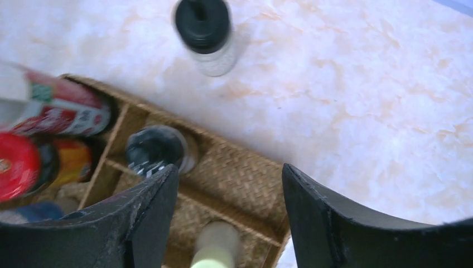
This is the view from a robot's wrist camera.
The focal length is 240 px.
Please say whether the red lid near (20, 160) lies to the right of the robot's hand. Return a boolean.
false
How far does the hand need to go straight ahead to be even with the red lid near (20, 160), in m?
0.047 m
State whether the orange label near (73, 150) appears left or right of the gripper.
left
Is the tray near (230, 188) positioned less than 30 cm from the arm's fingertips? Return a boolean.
true
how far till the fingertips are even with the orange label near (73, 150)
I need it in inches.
3.6 in
